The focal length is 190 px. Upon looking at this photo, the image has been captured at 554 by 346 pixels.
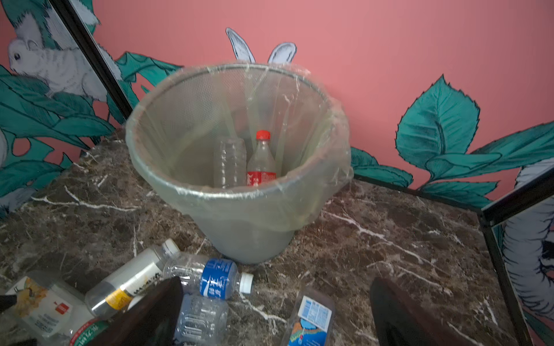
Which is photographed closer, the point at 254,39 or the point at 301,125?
the point at 301,125

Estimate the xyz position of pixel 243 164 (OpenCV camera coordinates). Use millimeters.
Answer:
(-63, -27, 395)

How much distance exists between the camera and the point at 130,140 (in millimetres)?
219

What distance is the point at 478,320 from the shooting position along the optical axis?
14.31 inches

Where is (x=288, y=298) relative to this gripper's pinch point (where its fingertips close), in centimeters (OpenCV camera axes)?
(2.8, 16.9, 28.6)

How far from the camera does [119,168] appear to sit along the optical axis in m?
0.565

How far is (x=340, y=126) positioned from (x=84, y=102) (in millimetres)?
799

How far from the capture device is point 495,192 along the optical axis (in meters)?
0.488

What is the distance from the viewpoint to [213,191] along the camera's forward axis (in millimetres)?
178

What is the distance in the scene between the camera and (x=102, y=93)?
2.155ft

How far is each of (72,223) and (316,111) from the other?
605 millimetres

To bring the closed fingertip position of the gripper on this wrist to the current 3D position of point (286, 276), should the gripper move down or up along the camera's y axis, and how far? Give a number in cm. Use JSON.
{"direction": "down", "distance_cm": 13.9}

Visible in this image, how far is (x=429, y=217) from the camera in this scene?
1.607 ft

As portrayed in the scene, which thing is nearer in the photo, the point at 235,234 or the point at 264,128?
the point at 235,234

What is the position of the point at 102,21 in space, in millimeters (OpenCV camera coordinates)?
(-464, -399, 524)

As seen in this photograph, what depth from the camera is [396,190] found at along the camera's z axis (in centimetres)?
53.6

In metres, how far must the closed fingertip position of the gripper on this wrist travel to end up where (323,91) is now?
0.271

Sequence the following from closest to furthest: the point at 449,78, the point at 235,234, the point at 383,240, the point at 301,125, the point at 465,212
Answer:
the point at 235,234 → the point at 301,125 → the point at 449,78 → the point at 383,240 → the point at 465,212

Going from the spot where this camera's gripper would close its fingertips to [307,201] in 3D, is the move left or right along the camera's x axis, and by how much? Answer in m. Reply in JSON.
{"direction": "right", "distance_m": 0.040}

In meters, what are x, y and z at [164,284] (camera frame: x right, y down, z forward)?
(-0.048, 0.044, 0.086)

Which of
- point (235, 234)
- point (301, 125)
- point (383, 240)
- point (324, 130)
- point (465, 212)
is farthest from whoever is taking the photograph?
point (465, 212)

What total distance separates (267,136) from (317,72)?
0.184m

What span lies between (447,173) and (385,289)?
1.922 ft

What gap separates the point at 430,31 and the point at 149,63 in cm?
68.4

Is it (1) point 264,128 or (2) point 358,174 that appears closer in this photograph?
(1) point 264,128

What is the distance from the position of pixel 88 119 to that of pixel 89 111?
25 millimetres

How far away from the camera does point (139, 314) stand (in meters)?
0.070
